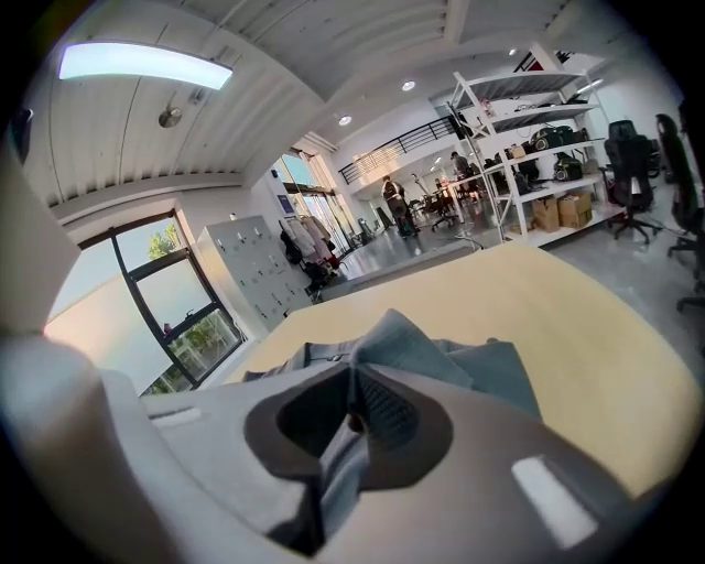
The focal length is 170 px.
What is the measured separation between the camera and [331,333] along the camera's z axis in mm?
453

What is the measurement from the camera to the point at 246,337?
209.3 centimetres

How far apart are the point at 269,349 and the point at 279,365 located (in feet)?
0.528

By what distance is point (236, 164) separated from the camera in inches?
80.08

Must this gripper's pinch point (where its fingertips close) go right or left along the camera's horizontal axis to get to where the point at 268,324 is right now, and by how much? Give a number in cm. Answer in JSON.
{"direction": "left", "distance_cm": 103.5}

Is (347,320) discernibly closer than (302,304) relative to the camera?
Yes

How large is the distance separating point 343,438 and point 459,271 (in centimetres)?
45.4

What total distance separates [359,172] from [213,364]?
7.322m

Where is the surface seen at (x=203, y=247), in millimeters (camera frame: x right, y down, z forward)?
(-1849, -453, 1577)

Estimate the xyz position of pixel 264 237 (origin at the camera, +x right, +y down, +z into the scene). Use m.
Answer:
(-1.282, -0.669, 2.140)

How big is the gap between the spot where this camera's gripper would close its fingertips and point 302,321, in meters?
0.591

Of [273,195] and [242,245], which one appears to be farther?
[273,195]

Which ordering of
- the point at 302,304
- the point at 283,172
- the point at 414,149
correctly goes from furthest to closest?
the point at 414,149 > the point at 283,172 > the point at 302,304

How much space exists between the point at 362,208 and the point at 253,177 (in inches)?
182.72

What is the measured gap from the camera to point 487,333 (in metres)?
0.211

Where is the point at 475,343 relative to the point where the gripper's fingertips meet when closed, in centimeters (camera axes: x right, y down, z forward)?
(18.7, 3.5, 10.3)

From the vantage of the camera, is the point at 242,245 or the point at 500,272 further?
the point at 242,245

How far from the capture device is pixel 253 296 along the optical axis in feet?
5.813

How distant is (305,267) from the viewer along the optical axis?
3114 mm

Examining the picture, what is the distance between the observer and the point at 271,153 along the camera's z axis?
206.3 centimetres

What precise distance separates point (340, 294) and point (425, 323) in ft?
8.650

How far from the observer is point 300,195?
14.072 feet

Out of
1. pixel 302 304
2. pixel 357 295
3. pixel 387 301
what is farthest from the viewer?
pixel 302 304

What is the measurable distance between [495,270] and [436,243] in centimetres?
235.4

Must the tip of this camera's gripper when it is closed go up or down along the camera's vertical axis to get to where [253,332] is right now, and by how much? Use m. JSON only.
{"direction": "down", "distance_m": 0.574}

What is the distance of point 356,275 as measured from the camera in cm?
290.0

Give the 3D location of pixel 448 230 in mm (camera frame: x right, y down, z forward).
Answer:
(1684, -968, 2684)
